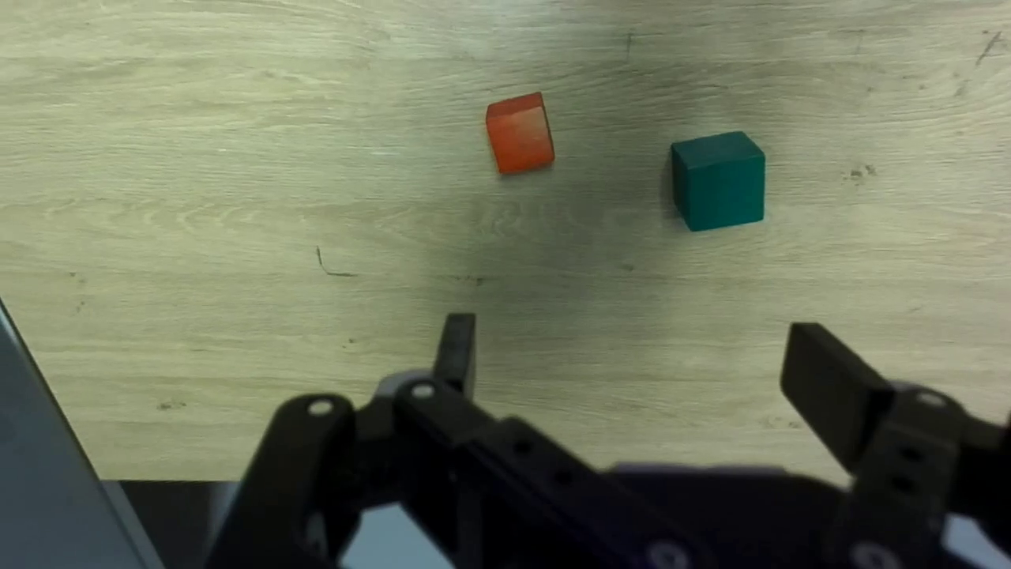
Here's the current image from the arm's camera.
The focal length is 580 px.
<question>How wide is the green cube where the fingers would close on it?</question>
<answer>Approximately 6 cm.</answer>
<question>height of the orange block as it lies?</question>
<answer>Approximately 2 cm.</answer>
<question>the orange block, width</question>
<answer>Approximately 4 cm.</answer>
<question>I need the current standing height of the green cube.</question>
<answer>Approximately 5 cm.</answer>
